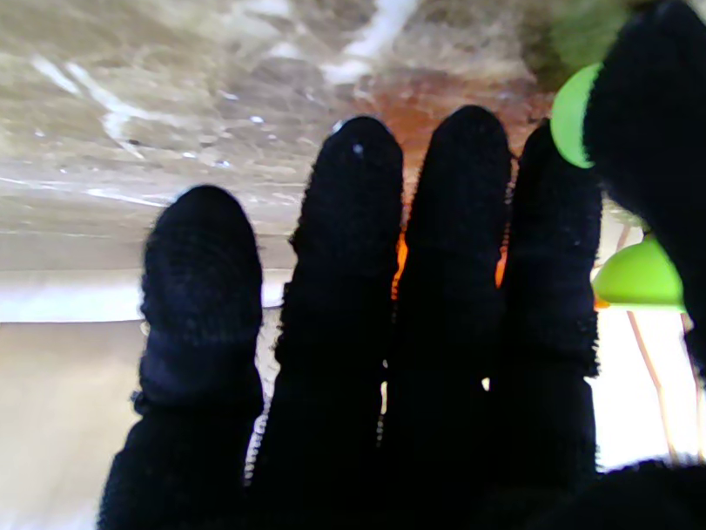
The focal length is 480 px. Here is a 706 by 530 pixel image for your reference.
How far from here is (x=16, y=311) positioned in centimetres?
49.1

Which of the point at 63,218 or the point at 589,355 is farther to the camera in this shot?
the point at 63,218

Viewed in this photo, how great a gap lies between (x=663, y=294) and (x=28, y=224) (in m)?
0.439

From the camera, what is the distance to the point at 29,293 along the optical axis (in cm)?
49.0

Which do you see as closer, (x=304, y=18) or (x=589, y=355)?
(x=304, y=18)

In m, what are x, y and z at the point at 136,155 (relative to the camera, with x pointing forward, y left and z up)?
(0.161, 0.070, 0.036)

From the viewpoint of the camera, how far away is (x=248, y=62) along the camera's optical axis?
0.091m

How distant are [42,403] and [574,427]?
20.74 inches

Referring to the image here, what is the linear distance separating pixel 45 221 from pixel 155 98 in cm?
29.5

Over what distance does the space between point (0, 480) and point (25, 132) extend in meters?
0.454

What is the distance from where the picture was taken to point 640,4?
66 mm

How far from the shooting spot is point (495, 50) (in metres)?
0.080

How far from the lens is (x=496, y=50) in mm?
80

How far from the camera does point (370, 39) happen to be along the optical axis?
8.0 centimetres

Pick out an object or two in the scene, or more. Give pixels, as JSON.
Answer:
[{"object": "green candy", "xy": [573, 116]}]

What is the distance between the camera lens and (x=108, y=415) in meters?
0.491

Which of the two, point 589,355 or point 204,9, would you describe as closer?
point 204,9

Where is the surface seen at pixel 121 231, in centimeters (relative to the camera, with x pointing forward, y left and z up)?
(40.8, 19.0, 2.8)
